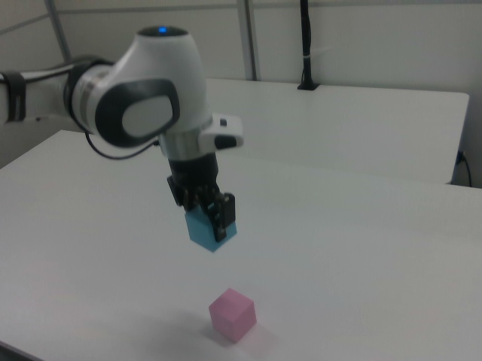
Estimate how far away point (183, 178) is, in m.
0.698
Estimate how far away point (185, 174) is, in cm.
69.2
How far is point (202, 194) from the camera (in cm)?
73.0
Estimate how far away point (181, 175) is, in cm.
69.6
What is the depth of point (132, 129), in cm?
57.1
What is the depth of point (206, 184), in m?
0.709
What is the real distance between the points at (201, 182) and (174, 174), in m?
0.044
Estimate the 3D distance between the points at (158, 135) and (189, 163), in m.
0.061
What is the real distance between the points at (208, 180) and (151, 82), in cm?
19.1
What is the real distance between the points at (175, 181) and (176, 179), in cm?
0.8
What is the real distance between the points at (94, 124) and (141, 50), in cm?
11.2
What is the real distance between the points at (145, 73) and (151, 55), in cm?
2.5
